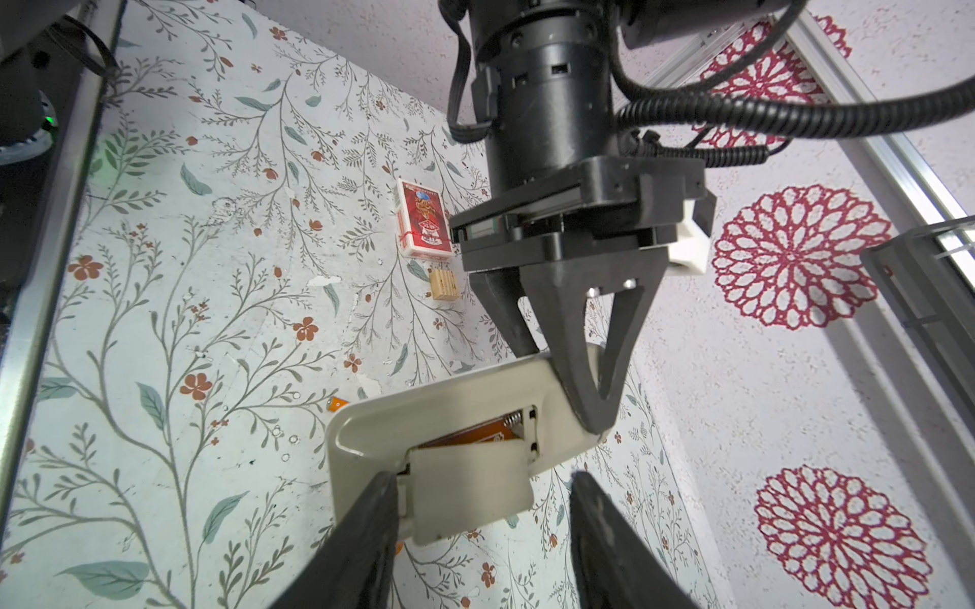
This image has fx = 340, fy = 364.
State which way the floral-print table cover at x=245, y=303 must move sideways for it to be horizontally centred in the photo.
right
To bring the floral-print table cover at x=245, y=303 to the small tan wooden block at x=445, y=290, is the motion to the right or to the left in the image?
right
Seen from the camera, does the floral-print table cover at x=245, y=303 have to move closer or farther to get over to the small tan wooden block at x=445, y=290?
farther
